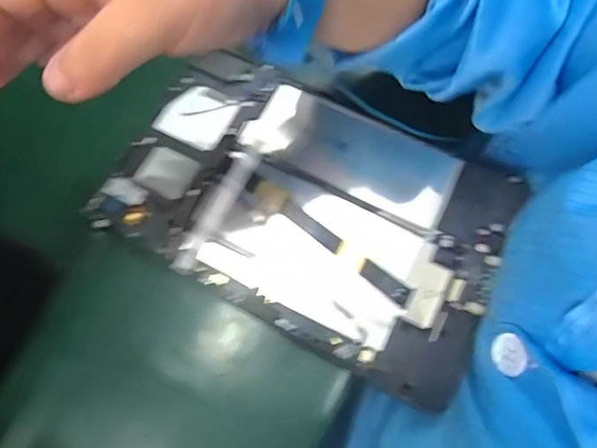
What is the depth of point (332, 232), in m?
0.31
